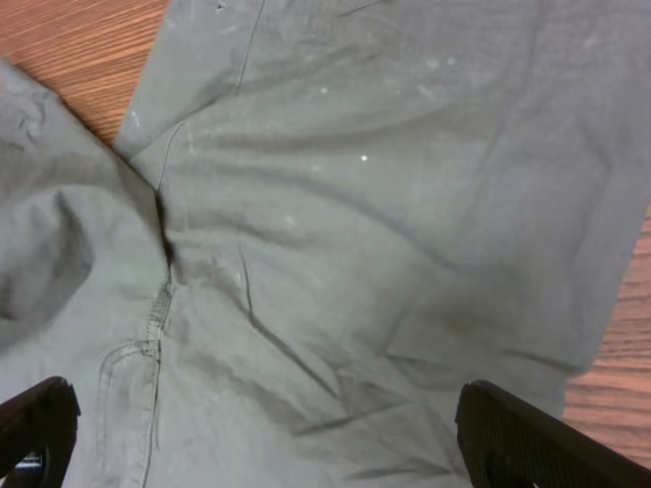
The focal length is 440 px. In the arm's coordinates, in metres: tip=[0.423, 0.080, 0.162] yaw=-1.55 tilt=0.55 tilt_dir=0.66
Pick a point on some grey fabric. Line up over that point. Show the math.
Grey fabric: pixel (395, 153)
Spot straight below the gripper: (369, 303)
Offset right in the image ≈ 0.015 m
Offset up in the image ≈ 0.087 m
Image right, in the arm's axes = (cos(yaw), sin(yaw)) = (cos(-1.55), sin(-1.55)) = (0.021, -1.000)
Image up, in the arm's axes = (-sin(yaw), cos(yaw)) = (1.000, 0.021)
Move = offset right · image right + offset up · image up = 0.015 · (0.021, -1.000) + 0.087 · (1.000, 0.021) = (0.087, -0.013) m
Target = tip + move = (0.423, 0.080) + (0.087, -0.013) = (0.510, 0.067) m
Length of the move = √(0.087² + (-0.013)²) = 0.088 m
Lined up already (within 0.02 m)? 0.088 ≥ 0.02, so no
